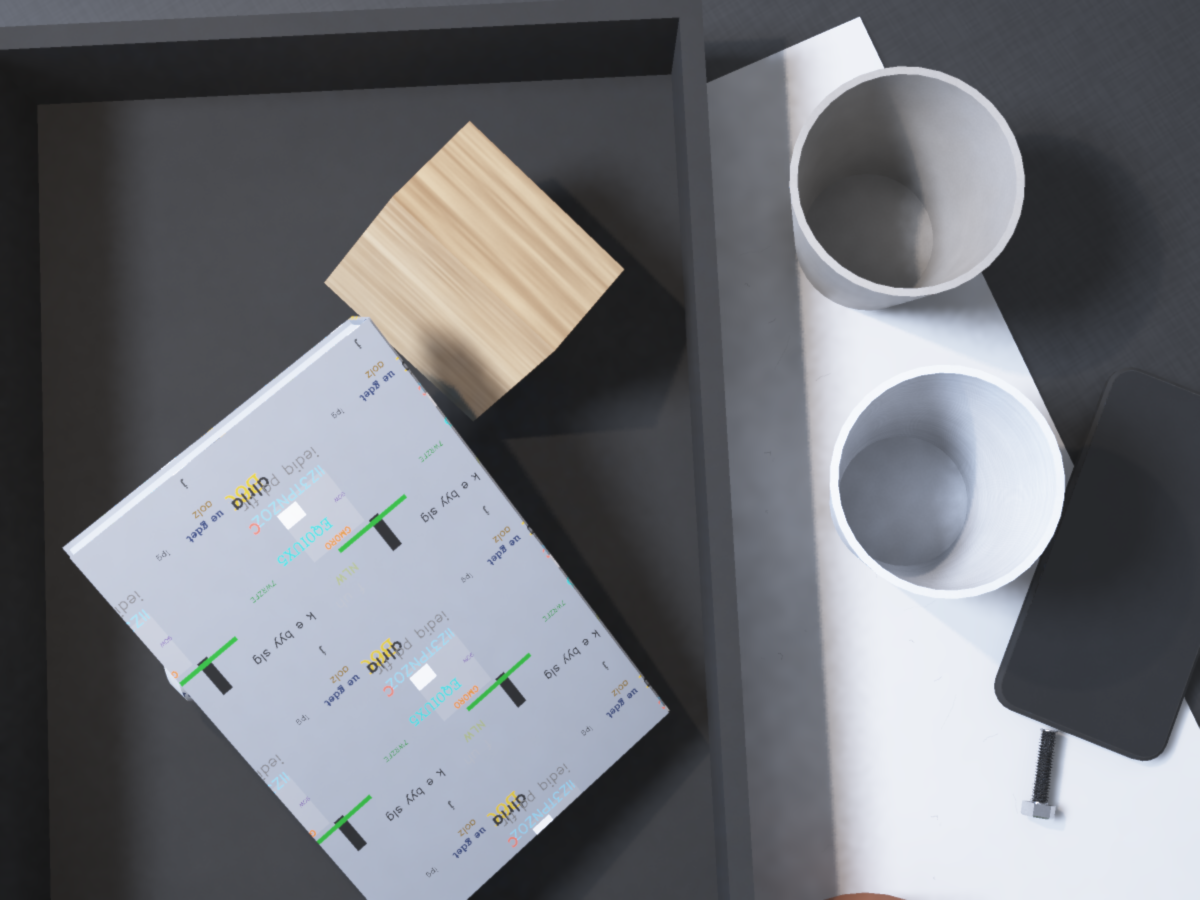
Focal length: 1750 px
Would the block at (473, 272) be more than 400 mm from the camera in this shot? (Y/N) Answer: Y
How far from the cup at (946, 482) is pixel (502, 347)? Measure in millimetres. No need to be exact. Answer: approx. 208 mm
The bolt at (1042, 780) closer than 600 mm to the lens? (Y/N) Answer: N
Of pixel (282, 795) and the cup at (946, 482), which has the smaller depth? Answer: pixel (282, 795)
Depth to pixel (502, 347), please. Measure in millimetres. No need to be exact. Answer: approx. 690 mm
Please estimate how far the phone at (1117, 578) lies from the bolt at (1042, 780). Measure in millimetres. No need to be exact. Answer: approx. 92 mm
